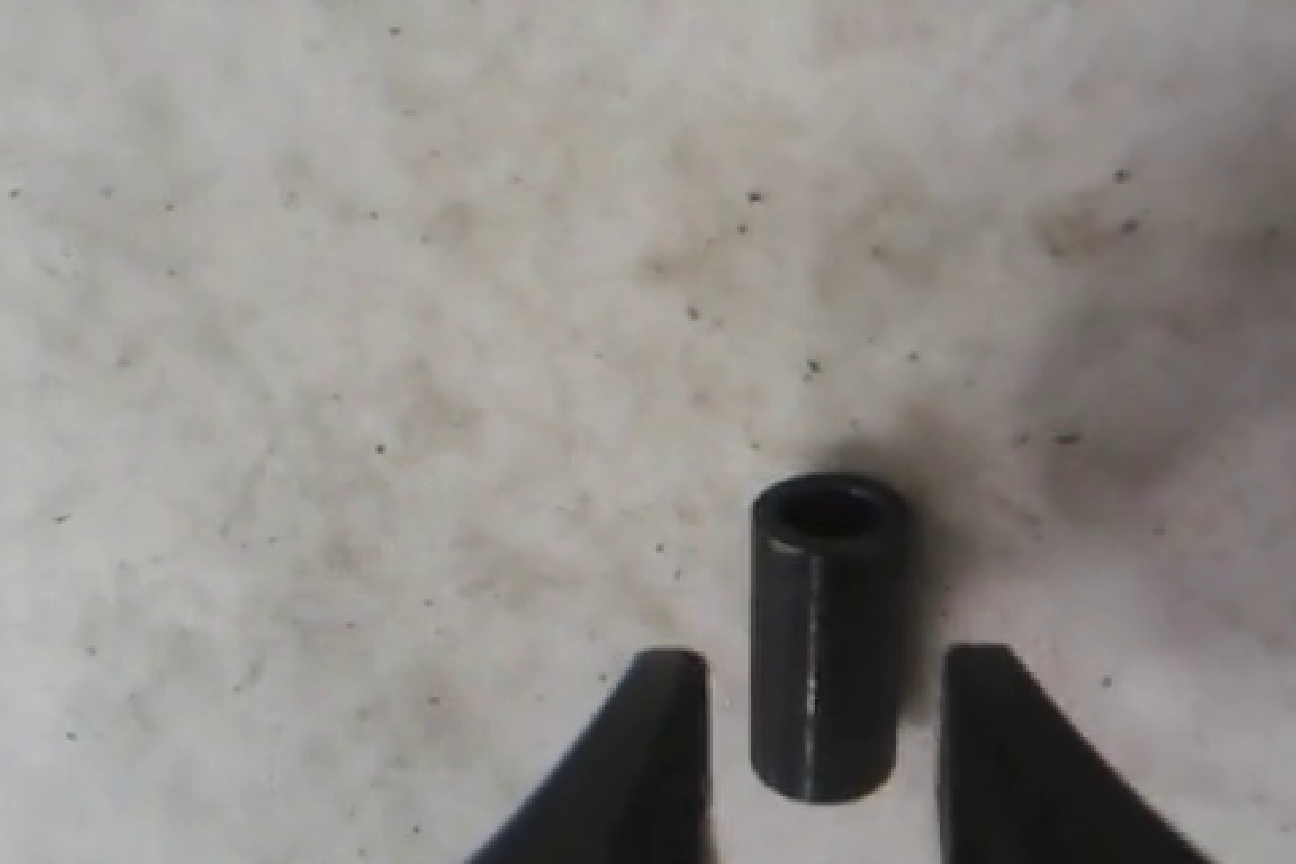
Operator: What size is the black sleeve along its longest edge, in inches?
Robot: 1.5 inches
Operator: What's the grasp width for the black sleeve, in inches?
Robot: 0.7 inches
